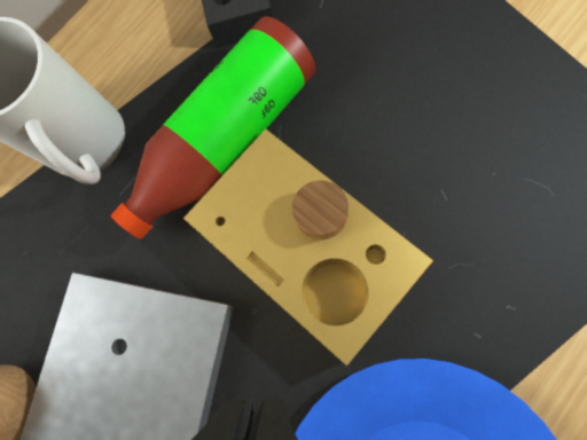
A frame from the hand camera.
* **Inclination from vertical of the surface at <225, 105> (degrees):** 71
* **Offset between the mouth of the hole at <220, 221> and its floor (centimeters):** 1.2
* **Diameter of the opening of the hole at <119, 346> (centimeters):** 1.3
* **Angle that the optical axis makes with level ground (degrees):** 75
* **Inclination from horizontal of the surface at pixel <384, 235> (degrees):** 0
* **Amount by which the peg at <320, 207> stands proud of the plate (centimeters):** 1.9
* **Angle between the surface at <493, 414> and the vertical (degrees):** 81
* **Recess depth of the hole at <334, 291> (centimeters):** 3.4
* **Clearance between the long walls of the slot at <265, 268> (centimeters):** 0.7
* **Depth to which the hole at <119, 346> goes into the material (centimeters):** 1.4
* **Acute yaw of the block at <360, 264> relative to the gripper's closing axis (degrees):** 42
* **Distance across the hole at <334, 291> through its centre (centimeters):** 4.8
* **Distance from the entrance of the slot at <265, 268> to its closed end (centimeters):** 0.5
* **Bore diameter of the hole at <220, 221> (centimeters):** 0.8
